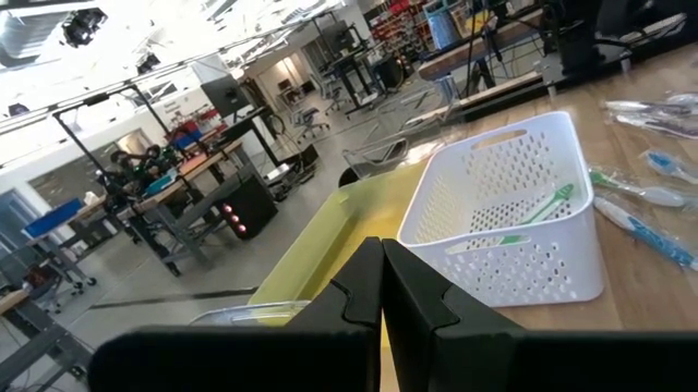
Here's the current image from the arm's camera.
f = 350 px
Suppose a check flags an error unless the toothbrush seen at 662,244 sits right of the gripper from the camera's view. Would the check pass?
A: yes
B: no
A

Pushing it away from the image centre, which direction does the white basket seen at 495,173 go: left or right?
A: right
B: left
A

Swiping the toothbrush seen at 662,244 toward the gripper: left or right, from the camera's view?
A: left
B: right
A

